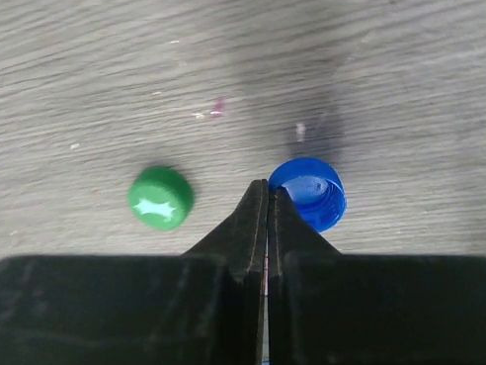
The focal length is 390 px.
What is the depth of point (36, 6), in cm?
15.3
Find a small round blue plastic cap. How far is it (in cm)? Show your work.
Position in the image: (311, 182)
Edge pixels: (285, 163), (342, 215)
Apparent span = √((342 − 285)² + (215 − 163)²) = 77 px
Real span ≈ 3.0 cm
Depth = focal length × real span / apparent span = 390 × 3.0 / 77 = 15.2 cm
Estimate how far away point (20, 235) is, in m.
0.232
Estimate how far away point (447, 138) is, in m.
0.145
